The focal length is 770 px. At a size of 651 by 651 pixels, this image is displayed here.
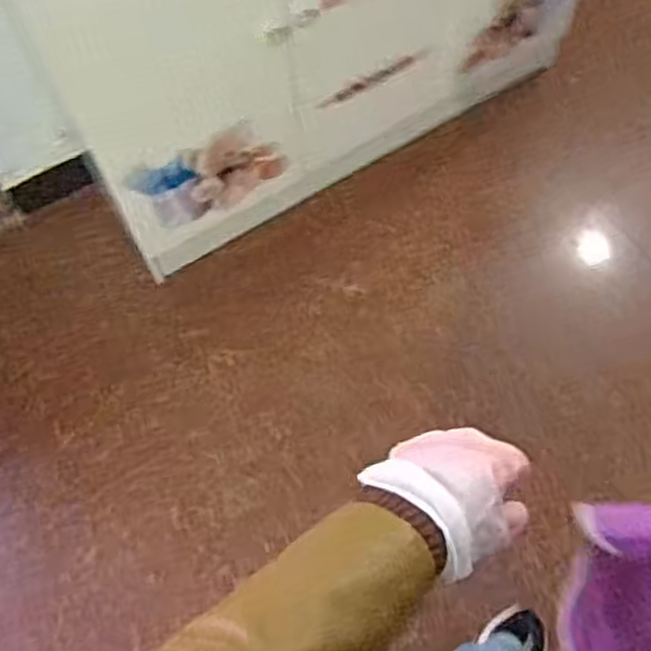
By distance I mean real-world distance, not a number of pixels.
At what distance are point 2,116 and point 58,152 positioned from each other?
4.93 inches

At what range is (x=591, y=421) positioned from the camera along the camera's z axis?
5.127ft

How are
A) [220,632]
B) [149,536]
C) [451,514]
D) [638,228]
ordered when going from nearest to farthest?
[220,632]
[451,514]
[149,536]
[638,228]

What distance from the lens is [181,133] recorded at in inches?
52.18

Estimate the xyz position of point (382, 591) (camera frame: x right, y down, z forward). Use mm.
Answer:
(33, 151, 453)

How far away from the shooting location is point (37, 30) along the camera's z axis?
43.06 inches

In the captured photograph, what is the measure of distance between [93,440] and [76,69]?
702 mm

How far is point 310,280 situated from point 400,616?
1.237m

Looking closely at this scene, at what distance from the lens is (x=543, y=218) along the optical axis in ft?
5.587

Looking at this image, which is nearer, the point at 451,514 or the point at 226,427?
the point at 451,514

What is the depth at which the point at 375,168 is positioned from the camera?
67.92 inches

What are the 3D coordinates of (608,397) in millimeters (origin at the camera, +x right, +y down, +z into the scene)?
(574, 138, 1548)

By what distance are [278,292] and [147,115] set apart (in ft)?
1.673

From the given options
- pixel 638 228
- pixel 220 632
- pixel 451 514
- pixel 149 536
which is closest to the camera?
pixel 220 632

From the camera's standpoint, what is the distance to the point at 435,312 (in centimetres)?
163.5

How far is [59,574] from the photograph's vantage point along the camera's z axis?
1.406 meters

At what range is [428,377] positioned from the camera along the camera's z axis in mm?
1578

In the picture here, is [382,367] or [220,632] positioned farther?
[382,367]

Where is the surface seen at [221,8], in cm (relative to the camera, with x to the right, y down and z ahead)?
(-16.5, -50.7, 118.2)

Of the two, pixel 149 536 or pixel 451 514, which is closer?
pixel 451 514

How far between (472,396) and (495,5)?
2.610 feet

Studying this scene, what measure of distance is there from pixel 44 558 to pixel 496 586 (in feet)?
2.628

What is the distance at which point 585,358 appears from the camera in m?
1.657
